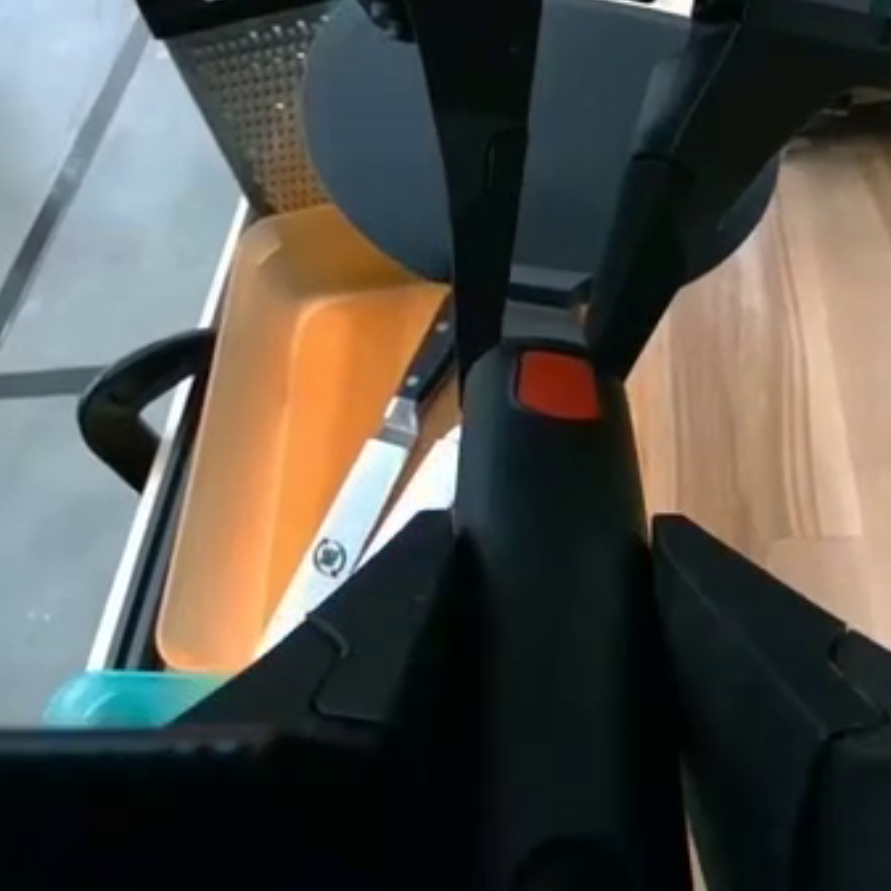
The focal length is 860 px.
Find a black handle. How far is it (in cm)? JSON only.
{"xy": [170, 360], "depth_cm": 47.9}
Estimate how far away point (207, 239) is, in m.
1.99
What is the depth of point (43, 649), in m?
1.46
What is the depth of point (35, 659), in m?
1.45
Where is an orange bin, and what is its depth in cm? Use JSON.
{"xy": [329, 308], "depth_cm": 52.0}
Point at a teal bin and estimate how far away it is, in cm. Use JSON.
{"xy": [112, 696], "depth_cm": 34.5}
